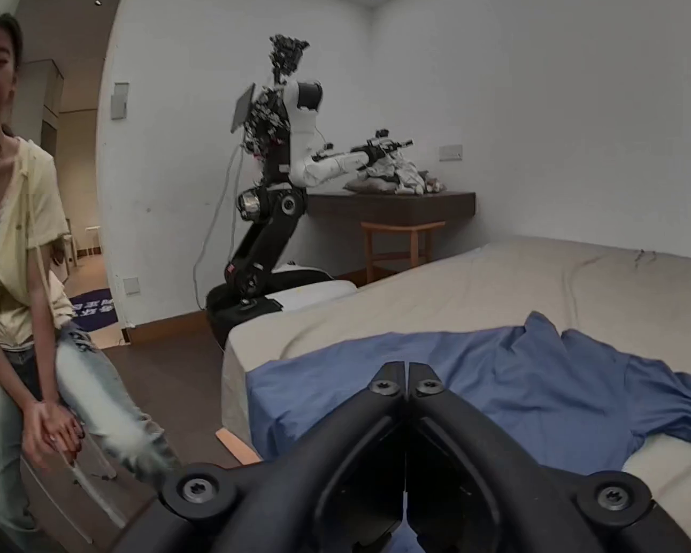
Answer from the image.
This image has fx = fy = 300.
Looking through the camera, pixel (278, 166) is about 4.2 feet away.
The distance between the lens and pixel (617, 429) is 0.9 feet.
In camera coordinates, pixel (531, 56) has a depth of 3.5 feet.
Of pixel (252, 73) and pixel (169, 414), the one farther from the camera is pixel (252, 73).
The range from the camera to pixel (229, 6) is 4.5 feet.
